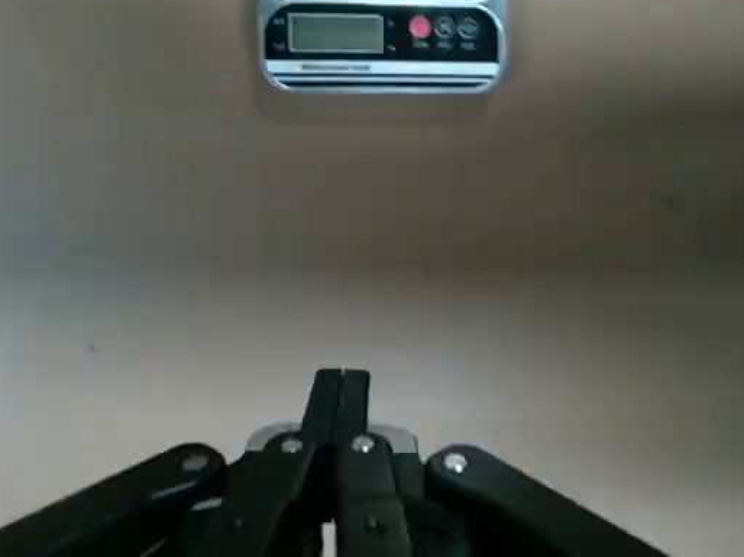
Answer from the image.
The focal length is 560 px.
[request] How much jaw opening does the display require (centimeters)? Round it.
[reply] 2 centimetres
[request] Estimate the distance that separates the button at column 469, row 28 and the display at column 311, row 32. I need it in centimeters. Round it.
[reply] 10 centimetres
[request] Estimate the physical length of the display from the picture. I need it in centimeters. Round it.
[reply] 5 centimetres
